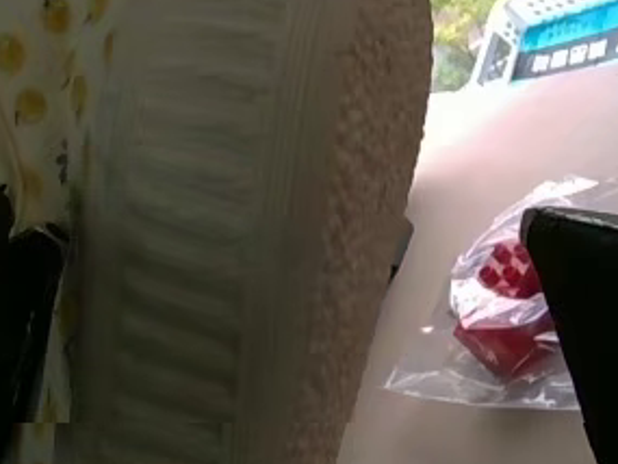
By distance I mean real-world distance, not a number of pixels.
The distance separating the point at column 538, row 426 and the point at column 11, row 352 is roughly 40 cm.
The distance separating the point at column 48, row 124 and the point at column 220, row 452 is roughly 4 cm.
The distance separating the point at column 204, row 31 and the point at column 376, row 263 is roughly 4 cm.
